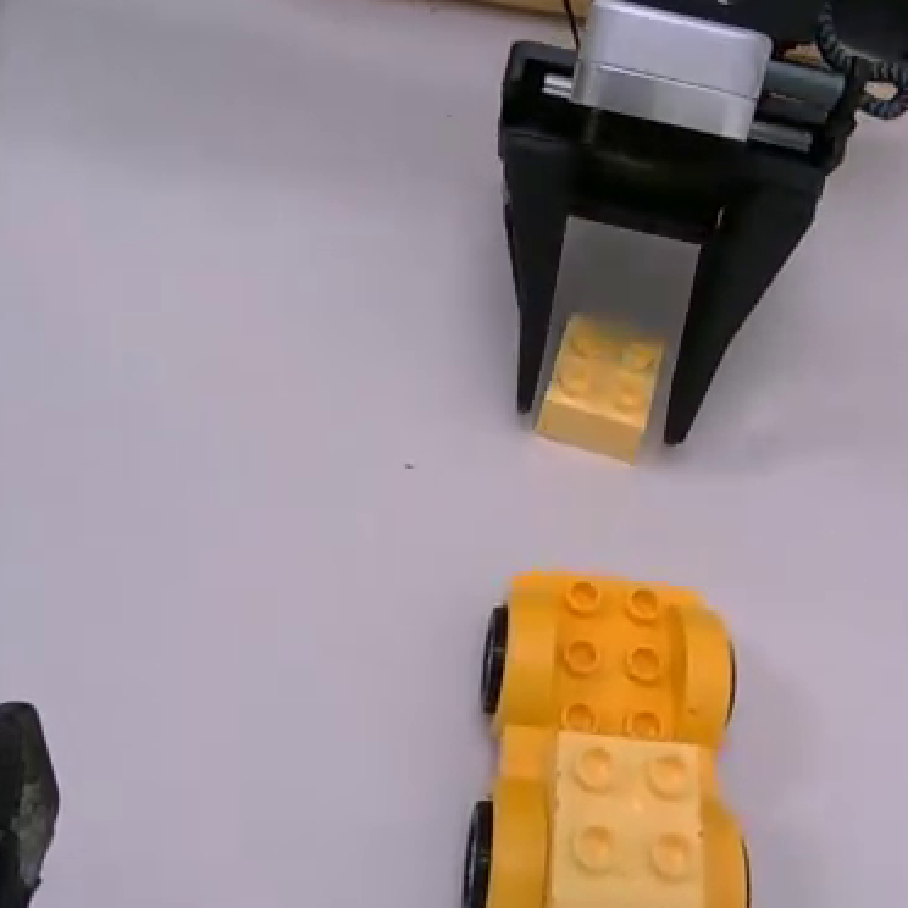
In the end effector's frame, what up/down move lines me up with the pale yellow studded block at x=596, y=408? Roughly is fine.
down by 0.05 m
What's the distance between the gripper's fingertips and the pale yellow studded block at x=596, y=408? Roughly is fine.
~0.19 m
